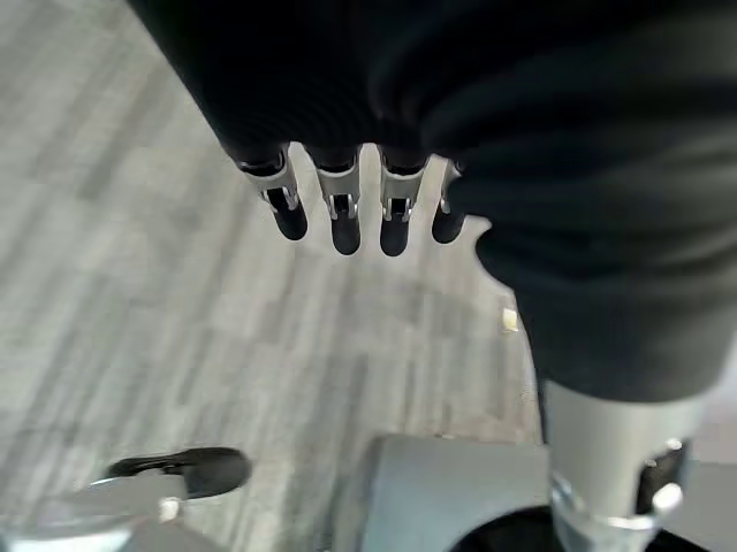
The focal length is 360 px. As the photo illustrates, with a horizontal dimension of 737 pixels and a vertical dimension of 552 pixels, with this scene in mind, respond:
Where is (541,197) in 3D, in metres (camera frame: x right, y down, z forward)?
(0.028, -0.017, 0.061)

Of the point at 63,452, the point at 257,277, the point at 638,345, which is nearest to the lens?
the point at 638,345

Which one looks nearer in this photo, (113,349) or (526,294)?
(526,294)

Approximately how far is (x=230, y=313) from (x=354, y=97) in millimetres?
654

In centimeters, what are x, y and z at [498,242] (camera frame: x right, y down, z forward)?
(2.5, -1.2, 7.6)

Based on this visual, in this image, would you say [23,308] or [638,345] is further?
[23,308]

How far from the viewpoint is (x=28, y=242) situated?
0.58 m

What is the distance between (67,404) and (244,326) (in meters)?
0.28

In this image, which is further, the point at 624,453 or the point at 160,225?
the point at 160,225

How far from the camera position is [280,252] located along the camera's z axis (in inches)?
29.23

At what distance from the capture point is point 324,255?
2.554 feet

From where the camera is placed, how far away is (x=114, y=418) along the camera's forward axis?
21.81 inches

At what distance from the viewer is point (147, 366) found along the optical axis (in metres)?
0.59

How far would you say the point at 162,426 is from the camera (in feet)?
1.89

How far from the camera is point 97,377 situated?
22.09 inches

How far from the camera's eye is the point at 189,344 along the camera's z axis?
62.6cm

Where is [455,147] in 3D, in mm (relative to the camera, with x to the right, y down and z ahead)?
(15, -29, 70)

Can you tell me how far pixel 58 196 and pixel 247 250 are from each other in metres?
0.31

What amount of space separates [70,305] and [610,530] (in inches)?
28.63

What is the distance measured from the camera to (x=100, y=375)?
1.846ft

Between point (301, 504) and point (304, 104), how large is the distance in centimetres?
68.8

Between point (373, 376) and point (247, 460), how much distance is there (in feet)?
0.92

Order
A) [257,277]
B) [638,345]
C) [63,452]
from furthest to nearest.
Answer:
[257,277] → [63,452] → [638,345]
